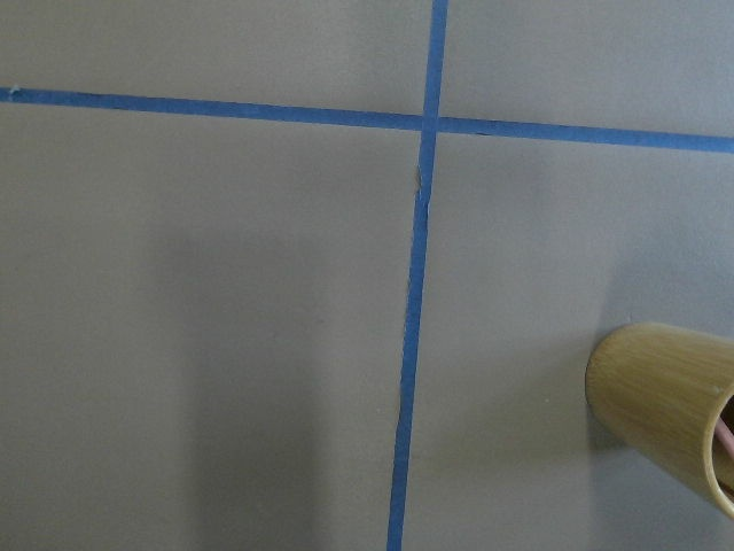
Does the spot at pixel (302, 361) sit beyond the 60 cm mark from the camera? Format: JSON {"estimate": false}
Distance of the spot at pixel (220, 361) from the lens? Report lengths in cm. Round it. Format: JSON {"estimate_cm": 36}
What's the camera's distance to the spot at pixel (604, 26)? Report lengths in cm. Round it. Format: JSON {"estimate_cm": 35}
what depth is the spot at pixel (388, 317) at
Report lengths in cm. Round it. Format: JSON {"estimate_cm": 36}
